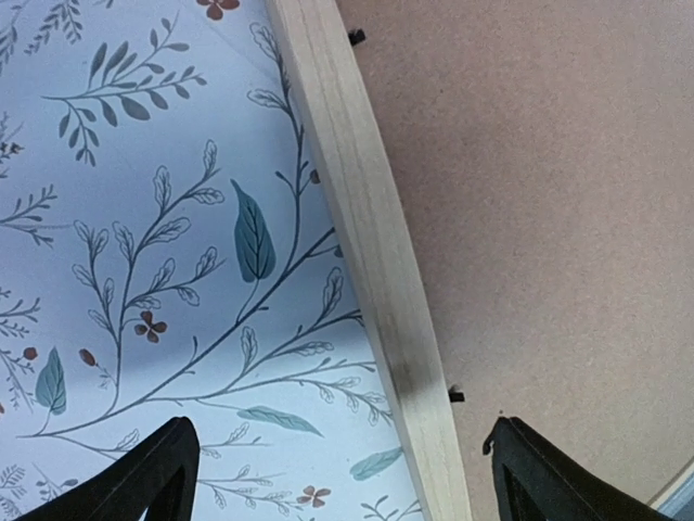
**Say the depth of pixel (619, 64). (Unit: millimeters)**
roughly 127 mm

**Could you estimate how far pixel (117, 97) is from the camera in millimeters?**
roughly 108 mm

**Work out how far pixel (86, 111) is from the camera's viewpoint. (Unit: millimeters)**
roughly 107 mm

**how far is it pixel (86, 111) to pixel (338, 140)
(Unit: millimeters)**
roughly 96 mm

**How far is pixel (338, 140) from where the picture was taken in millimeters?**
roughly 104 mm

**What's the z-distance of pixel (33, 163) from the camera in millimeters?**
roughly 105 mm

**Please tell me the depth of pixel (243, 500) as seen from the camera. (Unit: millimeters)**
roughly 138 mm

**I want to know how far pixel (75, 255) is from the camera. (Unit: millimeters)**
roughly 113 mm

